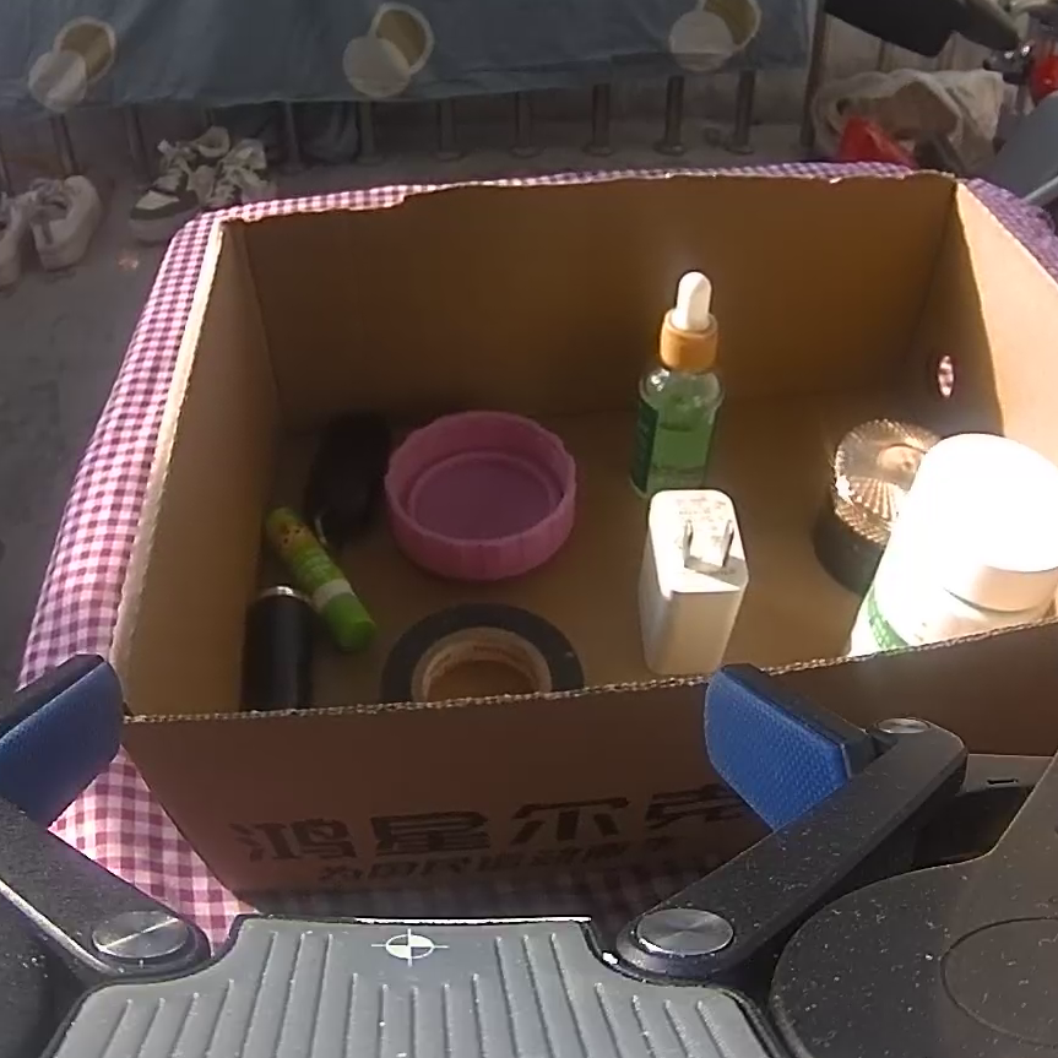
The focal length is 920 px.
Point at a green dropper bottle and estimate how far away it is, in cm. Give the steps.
Location: (679, 406)
Edge pixels: (641, 381), (722, 389)
Apparent size = √((722 − 641)² + (389 − 381)²) = 81 px
Physical size ≈ 2.9 cm
Depth = focal length × physical size / apparent size = 920 × 2.9 / 81 = 32.9 cm
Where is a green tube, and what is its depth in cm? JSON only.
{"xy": [318, 579], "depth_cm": 31.7}
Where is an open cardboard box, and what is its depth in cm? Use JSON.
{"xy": [473, 822], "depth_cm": 21.3}
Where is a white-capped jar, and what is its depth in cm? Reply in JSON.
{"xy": [977, 532], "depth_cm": 19.4}
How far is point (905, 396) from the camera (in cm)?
37.2
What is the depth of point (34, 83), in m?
1.438
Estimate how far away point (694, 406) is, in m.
0.315
